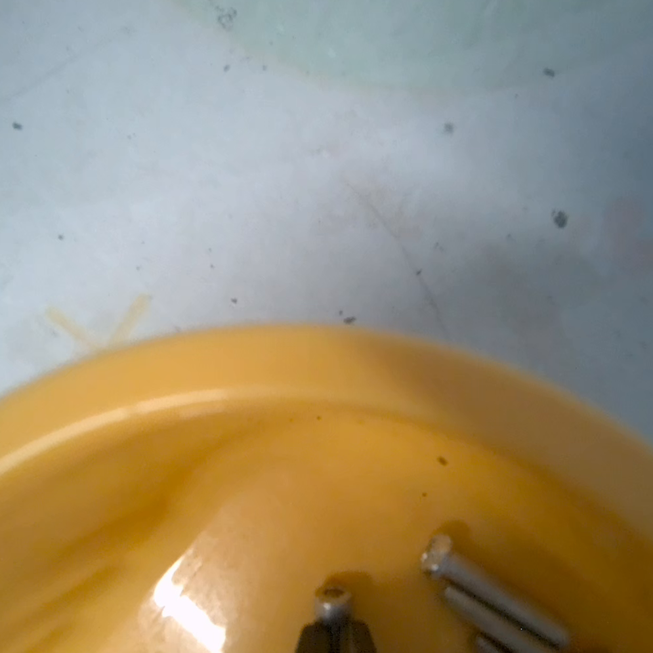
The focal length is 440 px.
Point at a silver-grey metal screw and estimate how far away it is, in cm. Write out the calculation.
Position in the image: (446, 567)
Edges: (427, 546), (555, 646)
Span in pixels = √((555 - 427)² + (646 - 546)²) = 162 px
Actual span ≈ 3.4 cm
Distance from the camera = focal length · actual span / span in pixels = 440 · 3.4 / 162 = 9.2 cm
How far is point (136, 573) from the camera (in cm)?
9.6
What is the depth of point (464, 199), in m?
0.098
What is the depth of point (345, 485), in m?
0.095
